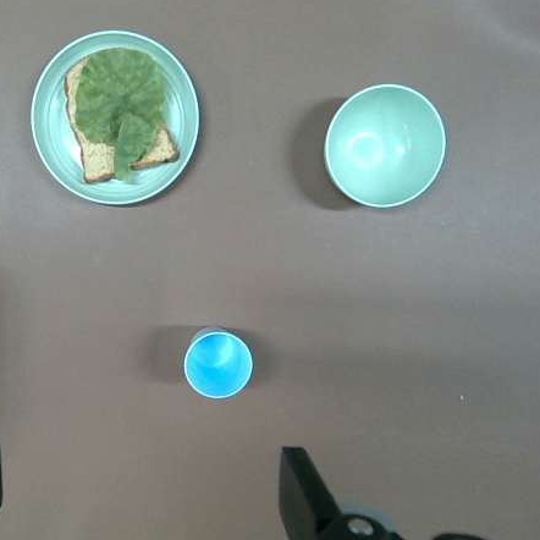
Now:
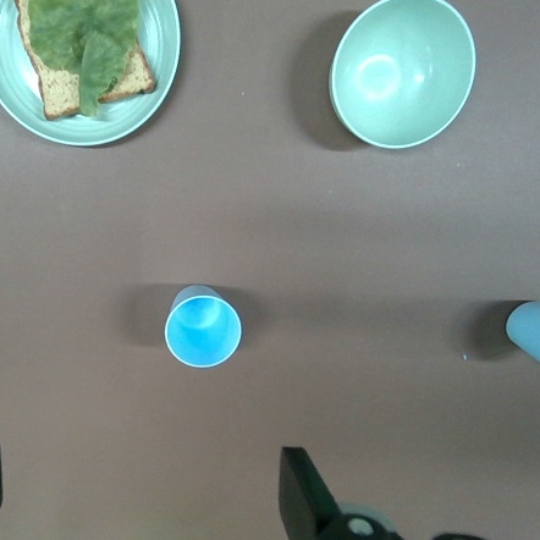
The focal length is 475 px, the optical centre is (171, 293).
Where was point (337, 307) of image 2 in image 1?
[340, 348]
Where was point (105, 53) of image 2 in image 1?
[137, 130]
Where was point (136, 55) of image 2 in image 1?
[162, 132]
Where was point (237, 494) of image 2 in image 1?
[250, 531]
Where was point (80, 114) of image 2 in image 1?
[114, 178]
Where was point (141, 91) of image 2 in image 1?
[165, 160]
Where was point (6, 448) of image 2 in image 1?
[33, 480]
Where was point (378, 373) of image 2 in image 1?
[380, 411]
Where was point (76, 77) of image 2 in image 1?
[112, 149]
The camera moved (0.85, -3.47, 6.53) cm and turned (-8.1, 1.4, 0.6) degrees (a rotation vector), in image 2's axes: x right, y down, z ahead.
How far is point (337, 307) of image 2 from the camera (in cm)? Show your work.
Match in image 1: (340, 348)
Lens distortion: small
Corrected for the turn = (340, 348) rotated by (8.1, -1.4, -0.6) degrees = (326, 279)
Parallax in y = 279 - 307 = -28 px
Pixels from centre = 279 - 293 = -14 px
Depth = (focal length * move down - pixels from centre * move ahead) / parallax = (475 * (-3.47) - (-14) * 6.53) / (-28) = (-1648.25 - (-91.42)) / (-28) = -1556.83 / (-28) = 55.6 cm
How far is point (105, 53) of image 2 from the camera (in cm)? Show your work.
Match in image 1: (137, 130)
Lens distortion: small
Corrected for the turn = (137, 130) rotated by (8.1, -1.4, -0.6) degrees = (121, 51)
Parallax in x = 121 - 105 = 16 px
Pixels from centre = 121 - 171 = -50 px
Depth = (focal length * move right - pixels from centre * move ahead) / parallax = (475 * 0.85 - (-50) * 6.53) / 16 = (403.75 - (-326.5)) / 16 = 730.25 / 16 = 45.6 cm
